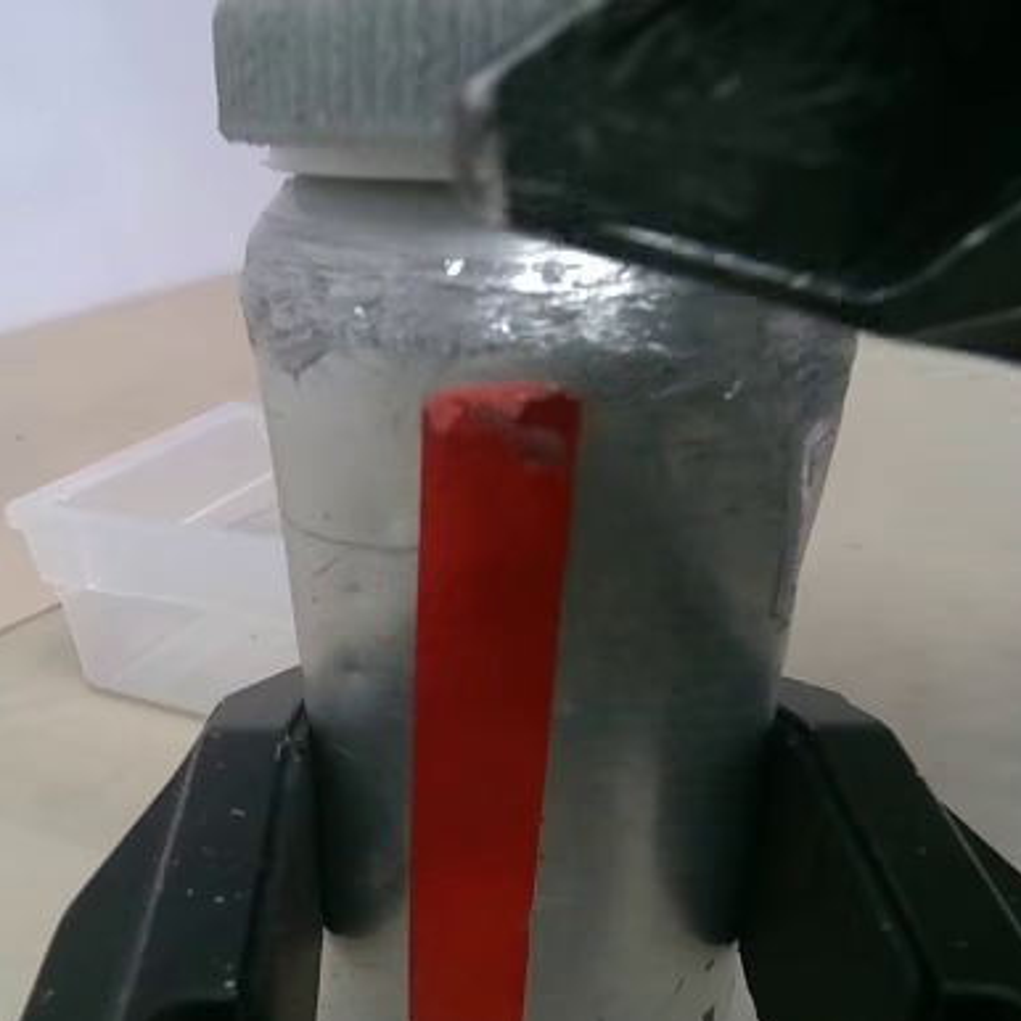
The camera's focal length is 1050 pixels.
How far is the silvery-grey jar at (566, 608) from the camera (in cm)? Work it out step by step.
True size ≈ 3.6 cm
Endpoints: (298, 631), (794, 589)
Apparent size = sqrt((794 - 298)^2 + (631 - 589)^2) = 498 px
Distance from the camera = focal length * true size / apparent size = 1050 * 3.6 / 498 = 7.6 cm
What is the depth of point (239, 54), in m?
0.064
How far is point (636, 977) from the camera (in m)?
0.082
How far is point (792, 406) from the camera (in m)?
0.065
